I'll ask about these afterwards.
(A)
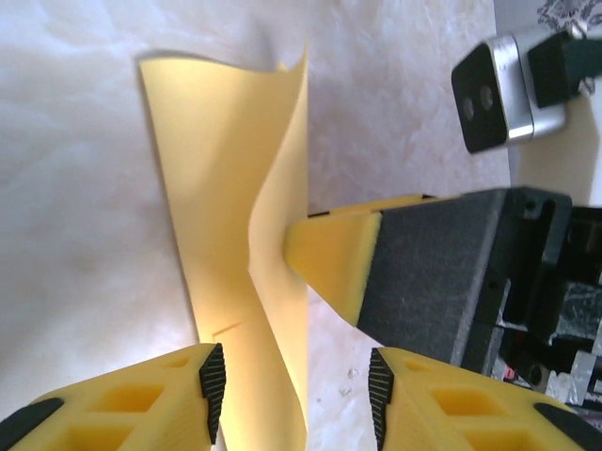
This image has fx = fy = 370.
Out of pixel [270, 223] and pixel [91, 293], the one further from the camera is pixel [270, 223].
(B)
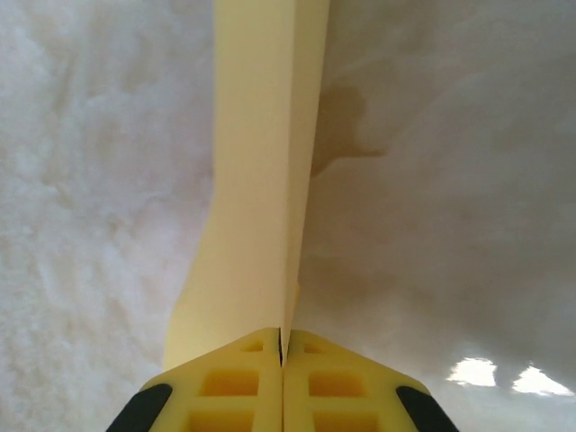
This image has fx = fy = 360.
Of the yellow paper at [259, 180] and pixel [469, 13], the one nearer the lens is pixel [469, 13].
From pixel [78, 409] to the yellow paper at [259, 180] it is 27.1 centimeters.
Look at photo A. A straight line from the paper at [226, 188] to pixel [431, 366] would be 10.1 centimeters long.
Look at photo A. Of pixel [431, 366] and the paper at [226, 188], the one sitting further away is the paper at [226, 188].
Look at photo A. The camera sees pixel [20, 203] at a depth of 10.0 centimeters.
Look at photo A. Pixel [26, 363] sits 10.0 centimeters from the camera.
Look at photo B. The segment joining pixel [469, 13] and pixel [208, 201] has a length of 11.7 centimeters.
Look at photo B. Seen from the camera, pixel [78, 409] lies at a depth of 28.3 centimeters.
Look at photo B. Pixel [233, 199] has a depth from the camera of 15.1 centimeters.
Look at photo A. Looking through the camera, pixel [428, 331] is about 10.9 centimeters away.
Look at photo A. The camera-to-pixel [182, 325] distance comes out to 13.4 centimeters.
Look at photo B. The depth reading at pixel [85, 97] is 21.0 centimeters.
